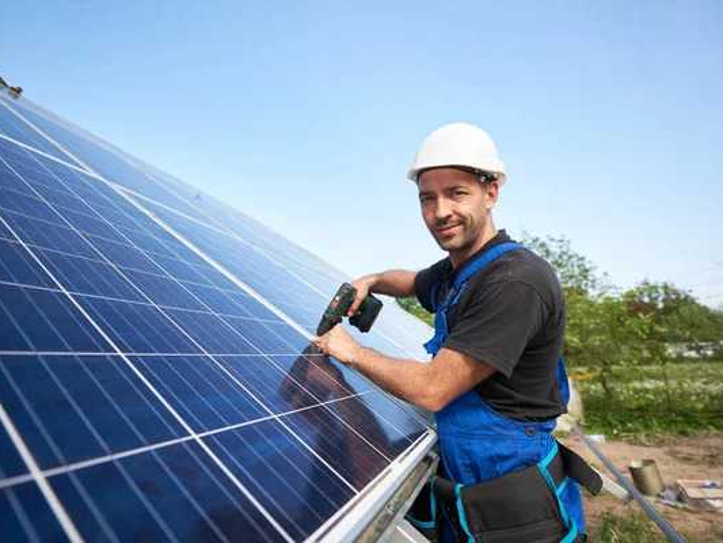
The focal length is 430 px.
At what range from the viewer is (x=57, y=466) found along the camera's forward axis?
3.72 feet

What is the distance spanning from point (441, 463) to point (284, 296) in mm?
2562

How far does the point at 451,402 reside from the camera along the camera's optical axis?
292cm

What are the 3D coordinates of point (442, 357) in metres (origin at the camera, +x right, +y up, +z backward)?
(0.49, -0.52, -2.63)

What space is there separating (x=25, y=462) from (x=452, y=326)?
2.49 m

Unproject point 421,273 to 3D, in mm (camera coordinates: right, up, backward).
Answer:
(605, -21, -4416)

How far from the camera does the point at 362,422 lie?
8.73ft

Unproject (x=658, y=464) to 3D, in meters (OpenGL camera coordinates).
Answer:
(7.47, -4.87, -11.14)

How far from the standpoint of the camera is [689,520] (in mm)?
7649

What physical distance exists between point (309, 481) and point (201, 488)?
500 millimetres

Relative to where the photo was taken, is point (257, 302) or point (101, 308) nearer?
point (101, 308)

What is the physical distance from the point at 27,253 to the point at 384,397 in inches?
99.2

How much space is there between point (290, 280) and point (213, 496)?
195 inches

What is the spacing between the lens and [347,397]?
2926 millimetres

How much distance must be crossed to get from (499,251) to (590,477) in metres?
1.69

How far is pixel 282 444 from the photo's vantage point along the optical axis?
1.90 meters

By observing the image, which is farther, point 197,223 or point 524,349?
point 197,223

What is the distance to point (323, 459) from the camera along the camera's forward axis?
1.98m

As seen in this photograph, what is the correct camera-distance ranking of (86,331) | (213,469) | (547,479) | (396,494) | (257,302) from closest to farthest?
(213,469)
(86,331)
(396,494)
(547,479)
(257,302)

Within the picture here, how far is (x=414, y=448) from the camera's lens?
2.64 metres

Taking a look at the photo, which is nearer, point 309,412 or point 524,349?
point 309,412

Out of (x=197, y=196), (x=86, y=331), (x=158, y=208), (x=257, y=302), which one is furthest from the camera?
(x=197, y=196)

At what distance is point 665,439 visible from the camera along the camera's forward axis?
13.7 m
